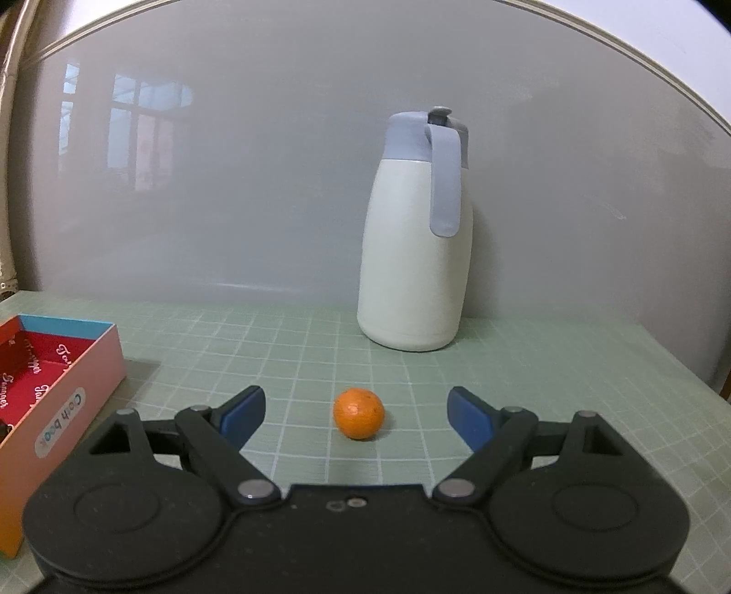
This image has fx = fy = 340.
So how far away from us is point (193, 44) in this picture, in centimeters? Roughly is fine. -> Approximately 35 centimeters
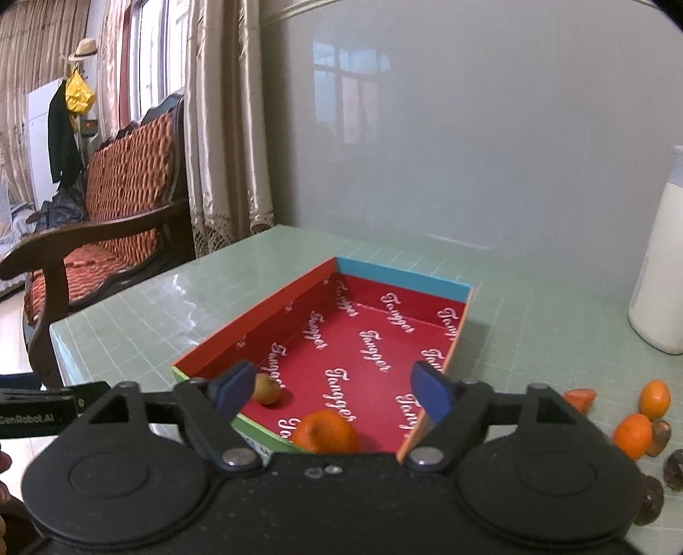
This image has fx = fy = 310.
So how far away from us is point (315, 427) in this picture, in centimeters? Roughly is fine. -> Approximately 18 centimeters
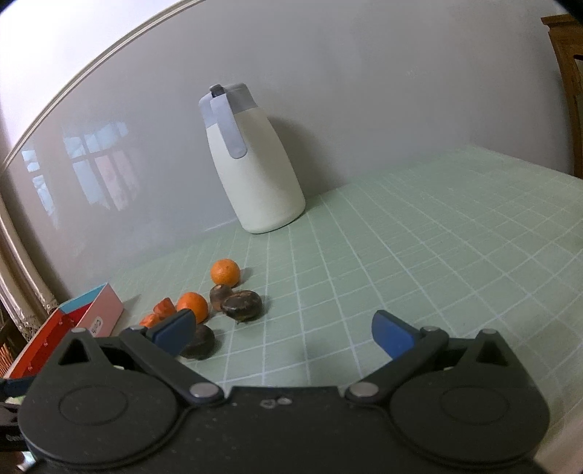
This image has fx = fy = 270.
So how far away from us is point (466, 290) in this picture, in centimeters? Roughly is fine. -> Approximately 18 centimeters
